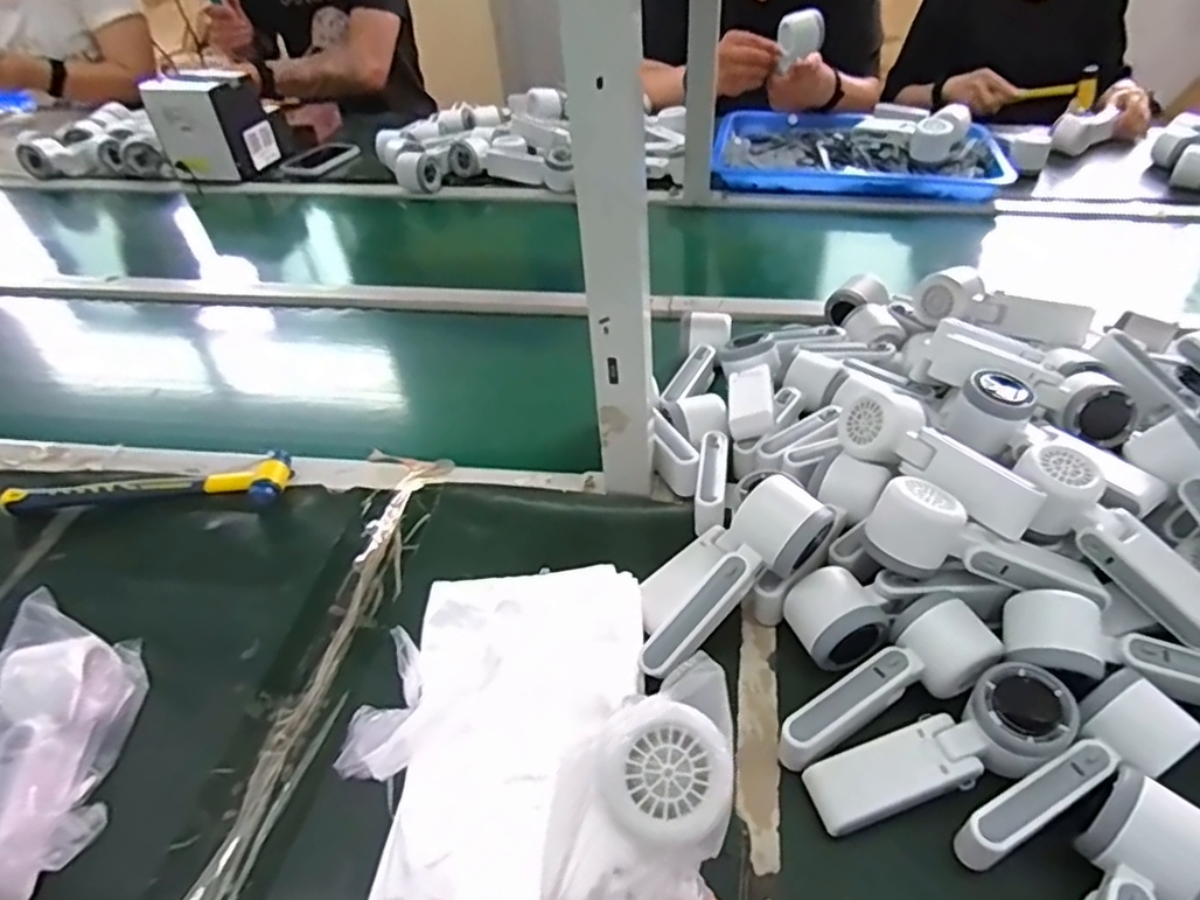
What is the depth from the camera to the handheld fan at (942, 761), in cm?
43.4
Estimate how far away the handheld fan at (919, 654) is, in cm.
46.4
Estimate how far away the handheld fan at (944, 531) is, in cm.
49.1
